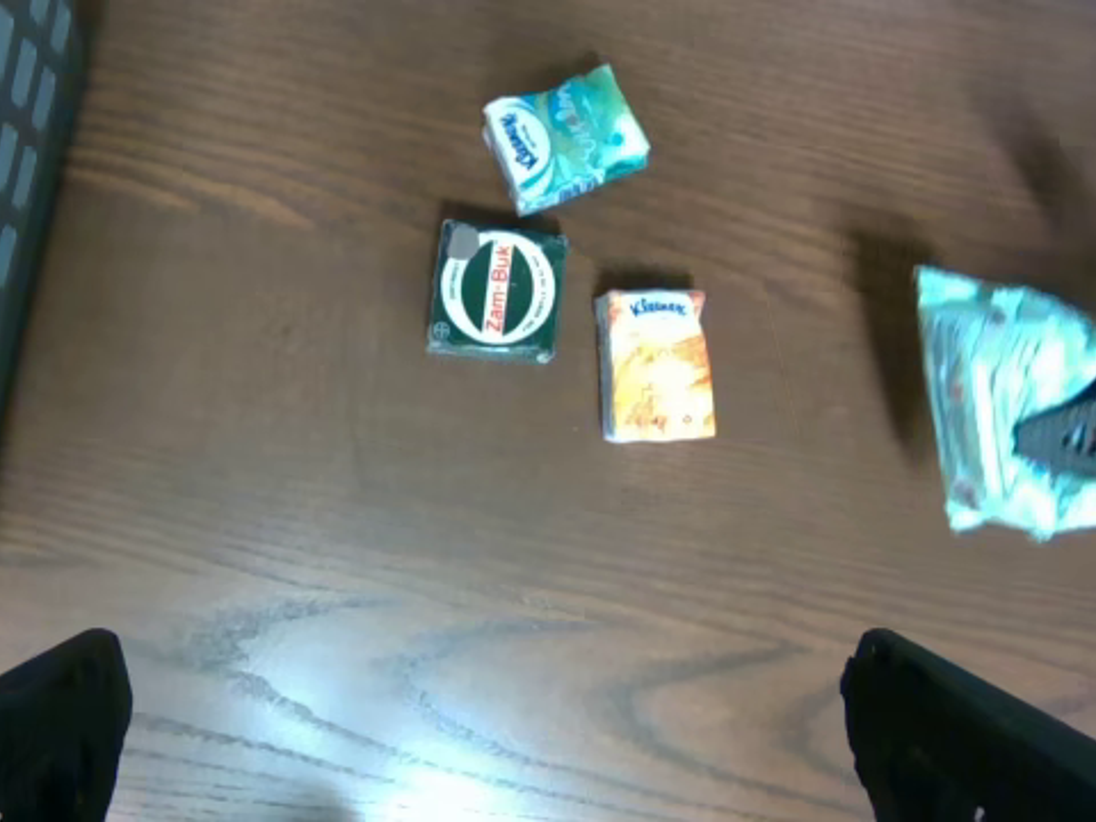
What does the pale green wipes packet seen at (562, 135) measure across?
A. 32.3 centimetres
B. 6.8 centimetres
C. 70.2 centimetres
D. 14.9 centimetres
-> B
Depth reading at the pale green wipes packet seen at (562, 135)?
A. 35.7 centimetres
B. 14.8 centimetres
C. 55.5 centimetres
D. 22.9 centimetres
-> A
